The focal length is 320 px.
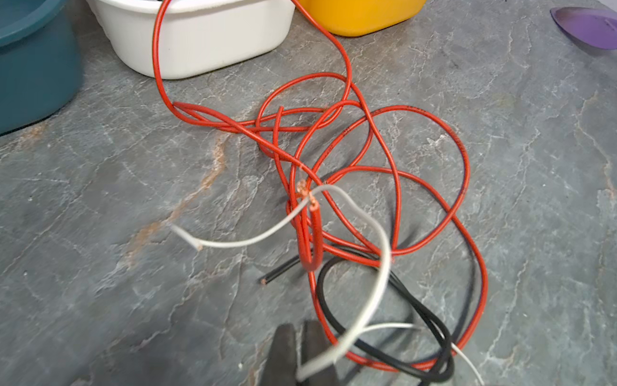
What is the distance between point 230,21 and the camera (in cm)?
20.1

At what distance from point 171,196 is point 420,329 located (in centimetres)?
15.6

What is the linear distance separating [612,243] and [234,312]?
265 mm

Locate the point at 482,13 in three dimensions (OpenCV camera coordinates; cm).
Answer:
(20.6, -20.1, 37.5)

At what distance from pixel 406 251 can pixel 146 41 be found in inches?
7.82

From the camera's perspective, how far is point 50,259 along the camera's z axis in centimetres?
15.9

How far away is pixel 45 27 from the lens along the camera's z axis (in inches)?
5.87

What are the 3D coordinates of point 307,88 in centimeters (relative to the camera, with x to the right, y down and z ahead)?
(-0.1, -8.0, 25.4)

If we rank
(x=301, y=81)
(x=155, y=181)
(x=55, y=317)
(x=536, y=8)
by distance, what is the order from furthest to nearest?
(x=536, y=8) > (x=301, y=81) > (x=155, y=181) > (x=55, y=317)

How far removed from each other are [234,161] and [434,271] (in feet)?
0.454

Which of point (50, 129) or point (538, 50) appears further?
point (538, 50)

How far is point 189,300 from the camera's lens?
165 mm

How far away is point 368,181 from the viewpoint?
22.3 cm

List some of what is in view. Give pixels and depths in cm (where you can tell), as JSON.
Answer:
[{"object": "black strand", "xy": [388, 362]}, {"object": "white cable", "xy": [383, 277]}, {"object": "table", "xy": [27, 300], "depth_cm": 14.9}, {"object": "yellow tray", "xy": [363, 3], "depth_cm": 26.0}, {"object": "long red cable", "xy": [159, 43]}]

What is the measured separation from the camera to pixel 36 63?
15.7 cm

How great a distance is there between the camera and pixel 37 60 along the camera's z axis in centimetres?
15.7

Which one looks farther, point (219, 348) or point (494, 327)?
point (494, 327)

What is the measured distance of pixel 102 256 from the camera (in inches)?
6.48
